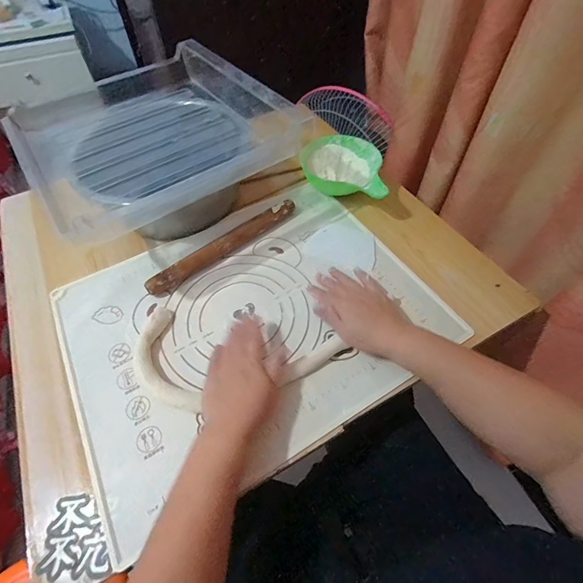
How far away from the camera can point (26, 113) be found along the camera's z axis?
1.454 meters

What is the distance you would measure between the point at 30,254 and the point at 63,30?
1.310m

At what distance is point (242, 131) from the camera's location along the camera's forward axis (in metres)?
0.596

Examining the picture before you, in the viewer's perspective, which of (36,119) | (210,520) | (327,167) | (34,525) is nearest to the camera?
(210,520)

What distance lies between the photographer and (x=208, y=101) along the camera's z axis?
645mm

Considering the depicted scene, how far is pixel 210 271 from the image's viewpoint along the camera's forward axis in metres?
0.557

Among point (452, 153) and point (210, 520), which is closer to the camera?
point (210, 520)

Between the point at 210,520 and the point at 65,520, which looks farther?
the point at 65,520

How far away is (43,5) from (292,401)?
195.6cm

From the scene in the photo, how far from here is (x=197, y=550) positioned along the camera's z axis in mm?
277

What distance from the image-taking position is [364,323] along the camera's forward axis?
17.53 inches

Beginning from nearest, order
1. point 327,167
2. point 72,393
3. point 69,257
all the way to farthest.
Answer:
point 72,393 → point 69,257 → point 327,167

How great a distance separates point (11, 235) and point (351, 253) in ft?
1.988

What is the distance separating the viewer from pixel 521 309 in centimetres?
50.8

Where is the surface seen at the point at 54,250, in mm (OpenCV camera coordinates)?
(-407, -70, 595)

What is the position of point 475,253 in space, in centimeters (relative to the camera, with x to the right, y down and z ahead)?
(30.1, -6.3, 56.7)

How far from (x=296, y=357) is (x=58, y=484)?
0.307 m

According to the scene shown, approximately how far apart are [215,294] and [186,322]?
0.200 ft

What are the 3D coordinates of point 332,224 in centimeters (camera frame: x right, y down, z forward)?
(7.2, -11.8, 60.8)

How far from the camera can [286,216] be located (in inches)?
24.18

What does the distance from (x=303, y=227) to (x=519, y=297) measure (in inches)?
14.03

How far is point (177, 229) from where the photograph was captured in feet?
1.949

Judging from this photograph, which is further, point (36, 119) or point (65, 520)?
point (36, 119)
